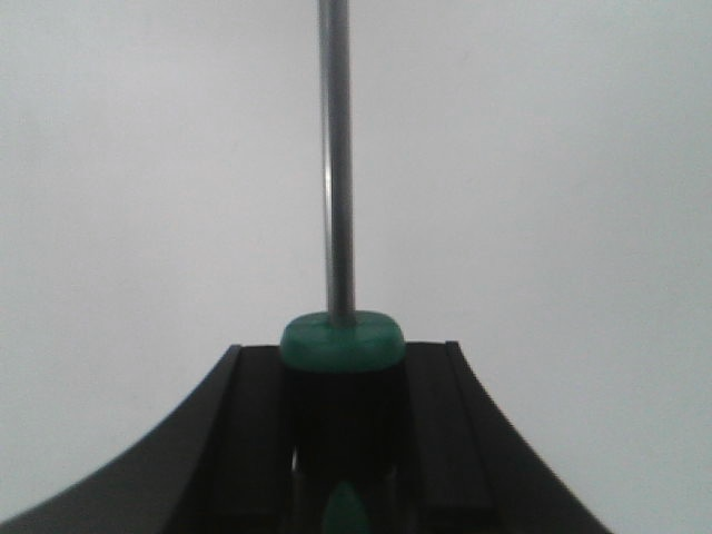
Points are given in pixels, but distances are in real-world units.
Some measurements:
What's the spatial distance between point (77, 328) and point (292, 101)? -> My estimate is 12.3 cm.
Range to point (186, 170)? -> 22.0 cm.
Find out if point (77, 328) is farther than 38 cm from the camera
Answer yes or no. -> No.
